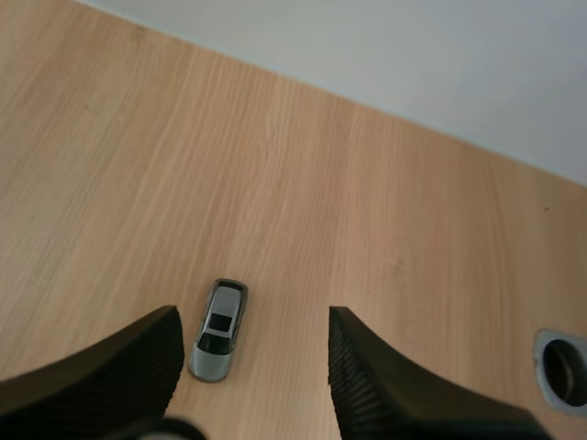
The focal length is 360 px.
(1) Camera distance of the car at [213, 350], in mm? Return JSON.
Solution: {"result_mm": 229}
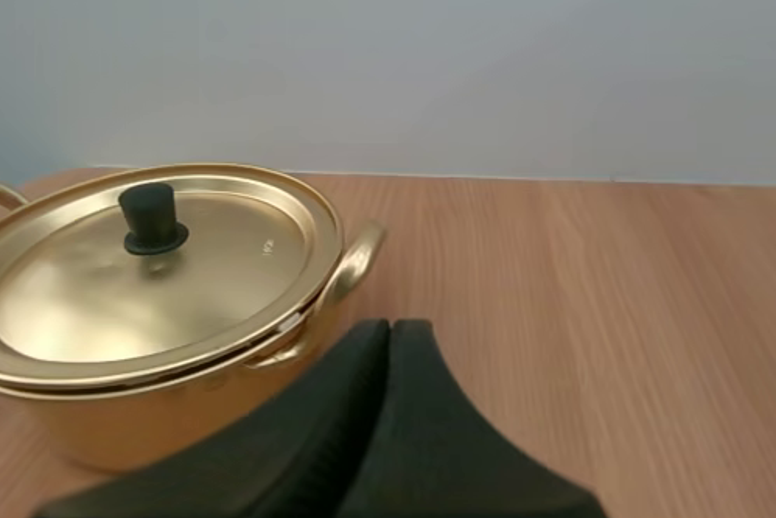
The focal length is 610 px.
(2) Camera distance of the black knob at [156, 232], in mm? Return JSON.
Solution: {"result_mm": 261}
